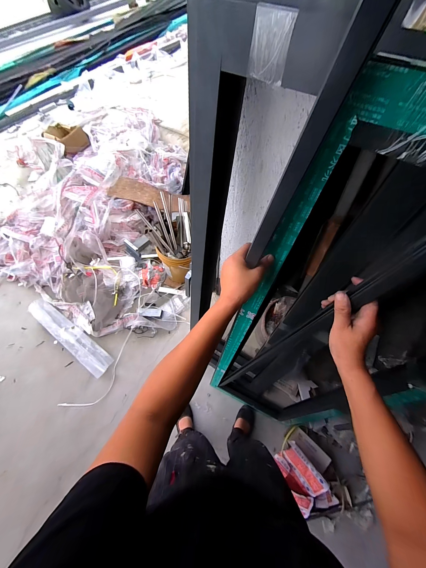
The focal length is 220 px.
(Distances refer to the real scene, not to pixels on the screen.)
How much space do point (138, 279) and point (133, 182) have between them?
0.852 metres

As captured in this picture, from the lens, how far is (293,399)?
1262 millimetres

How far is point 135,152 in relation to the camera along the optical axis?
2.109 meters

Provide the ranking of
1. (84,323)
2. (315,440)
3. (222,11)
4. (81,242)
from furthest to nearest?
(81,242) → (84,323) → (315,440) → (222,11)

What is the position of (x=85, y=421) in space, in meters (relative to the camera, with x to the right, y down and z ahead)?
(-0.782, 0.843, 1.350)

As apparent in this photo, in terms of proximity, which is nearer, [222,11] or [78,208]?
[222,11]

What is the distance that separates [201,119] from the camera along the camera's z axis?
0.418 meters

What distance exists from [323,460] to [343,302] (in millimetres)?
1223

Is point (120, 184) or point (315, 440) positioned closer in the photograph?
point (315, 440)

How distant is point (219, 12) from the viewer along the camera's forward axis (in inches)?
11.54

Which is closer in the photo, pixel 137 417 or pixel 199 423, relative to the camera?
pixel 137 417

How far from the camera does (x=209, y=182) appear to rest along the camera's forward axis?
486mm

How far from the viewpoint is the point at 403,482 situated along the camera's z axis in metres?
0.282

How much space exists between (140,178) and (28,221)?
1.011 meters

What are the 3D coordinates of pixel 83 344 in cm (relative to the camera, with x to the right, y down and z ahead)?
(-88.0, 41.1, 148.9)

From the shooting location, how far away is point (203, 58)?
0.348m

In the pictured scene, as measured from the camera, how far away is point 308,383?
4.058 feet

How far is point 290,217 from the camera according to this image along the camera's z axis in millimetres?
343

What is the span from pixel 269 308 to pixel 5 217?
246.3 cm

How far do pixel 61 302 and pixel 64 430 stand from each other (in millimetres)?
844

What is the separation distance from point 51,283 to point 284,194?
1.953 m

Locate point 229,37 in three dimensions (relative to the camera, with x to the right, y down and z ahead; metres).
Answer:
(0.023, -0.345, 0.307)

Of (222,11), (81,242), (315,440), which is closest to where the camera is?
(222,11)
